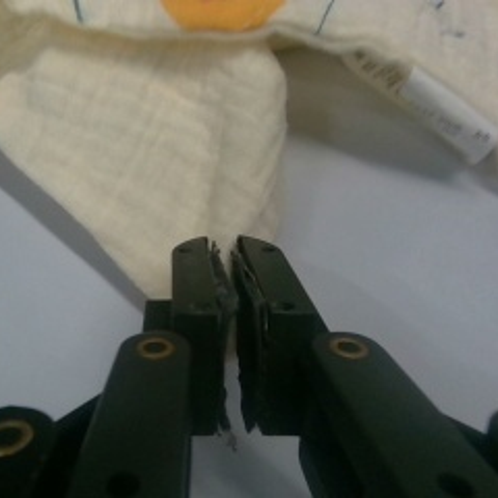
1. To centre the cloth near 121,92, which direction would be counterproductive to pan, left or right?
right
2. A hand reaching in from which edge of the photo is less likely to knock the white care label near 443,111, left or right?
left
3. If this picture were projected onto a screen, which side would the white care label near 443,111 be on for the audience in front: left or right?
right
